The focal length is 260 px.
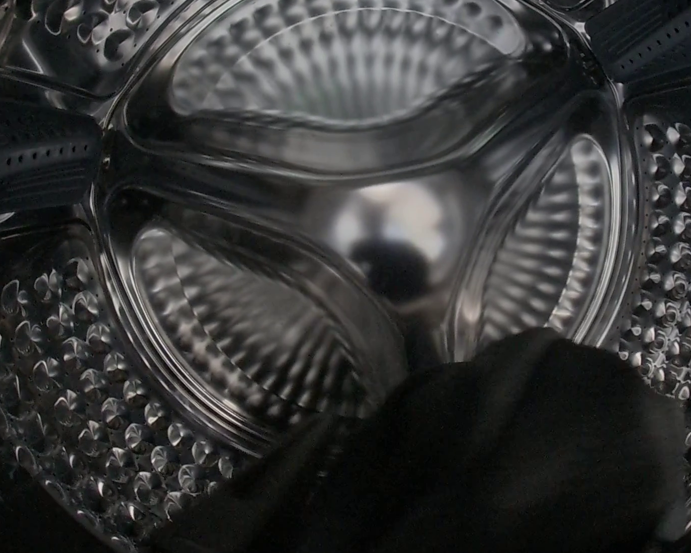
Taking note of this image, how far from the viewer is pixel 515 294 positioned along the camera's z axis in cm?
18.1

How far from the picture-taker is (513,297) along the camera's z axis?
182 mm

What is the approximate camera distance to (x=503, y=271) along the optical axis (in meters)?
0.177

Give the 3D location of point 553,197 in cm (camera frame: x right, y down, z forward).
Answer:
(16.2, -6.4, 16.1)

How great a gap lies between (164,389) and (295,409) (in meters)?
0.121

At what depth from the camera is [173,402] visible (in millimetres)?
206

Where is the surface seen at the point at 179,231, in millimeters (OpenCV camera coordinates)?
(-130, -34, 189)

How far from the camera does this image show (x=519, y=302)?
0.182 meters

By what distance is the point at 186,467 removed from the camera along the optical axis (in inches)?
6.98

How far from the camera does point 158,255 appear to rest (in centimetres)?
19.6

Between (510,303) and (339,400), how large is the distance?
16.3 centimetres

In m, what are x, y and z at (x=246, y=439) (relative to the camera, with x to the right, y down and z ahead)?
(-0.100, 0.155, 0.226)

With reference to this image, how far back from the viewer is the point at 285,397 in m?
0.221

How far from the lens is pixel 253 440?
0.747 ft
